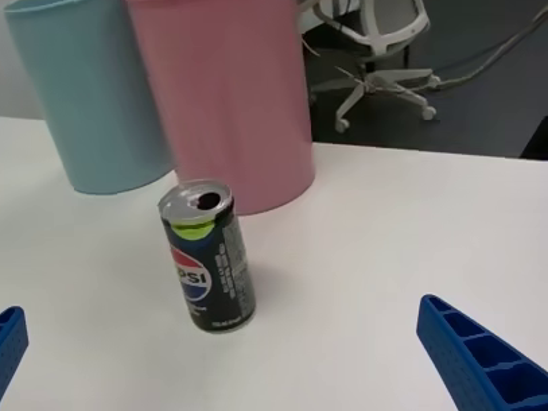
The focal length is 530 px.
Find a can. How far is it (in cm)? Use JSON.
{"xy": [208, 256], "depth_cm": 35.7}
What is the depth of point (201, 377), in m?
0.36
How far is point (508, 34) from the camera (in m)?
3.33
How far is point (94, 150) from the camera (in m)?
0.59
